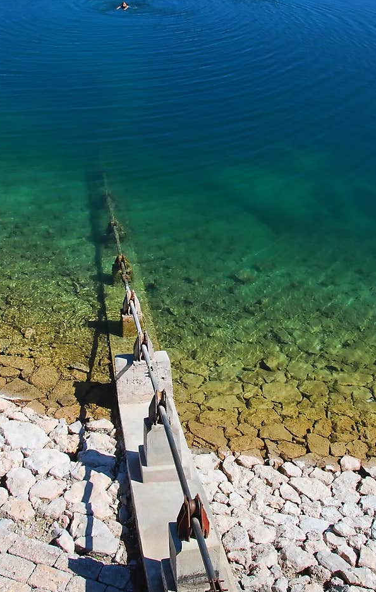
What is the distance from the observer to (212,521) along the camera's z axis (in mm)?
7321

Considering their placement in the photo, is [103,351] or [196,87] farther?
[196,87]

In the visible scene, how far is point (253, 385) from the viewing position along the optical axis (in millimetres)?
11434

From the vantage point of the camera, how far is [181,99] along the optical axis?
23.3 m

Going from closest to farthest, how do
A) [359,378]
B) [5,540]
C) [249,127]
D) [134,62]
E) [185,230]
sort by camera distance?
[5,540]
[359,378]
[185,230]
[249,127]
[134,62]

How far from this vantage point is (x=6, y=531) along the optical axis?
7.26 metres

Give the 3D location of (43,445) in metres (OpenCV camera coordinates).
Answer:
(-2.21, 2.28, 9.28)

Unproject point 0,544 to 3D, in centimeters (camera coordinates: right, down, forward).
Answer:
(-219, 291, 701)

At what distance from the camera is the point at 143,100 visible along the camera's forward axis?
23.4 m

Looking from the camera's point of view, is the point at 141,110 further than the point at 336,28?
No

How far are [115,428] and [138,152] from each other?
12724mm

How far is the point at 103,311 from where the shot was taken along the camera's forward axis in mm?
13359

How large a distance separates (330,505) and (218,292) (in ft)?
21.7

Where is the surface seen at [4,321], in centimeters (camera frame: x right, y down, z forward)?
(-382, 55, 1283)

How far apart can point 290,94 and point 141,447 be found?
62.0 ft

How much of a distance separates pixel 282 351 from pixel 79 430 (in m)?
4.70

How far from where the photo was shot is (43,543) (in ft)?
23.9

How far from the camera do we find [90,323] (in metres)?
12.9

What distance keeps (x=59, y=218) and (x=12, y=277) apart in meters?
3.25

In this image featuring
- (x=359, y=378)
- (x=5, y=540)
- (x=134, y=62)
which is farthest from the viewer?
(x=134, y=62)

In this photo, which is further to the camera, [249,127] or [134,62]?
[134,62]

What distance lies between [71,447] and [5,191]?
1112 centimetres

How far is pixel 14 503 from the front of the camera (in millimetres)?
8019
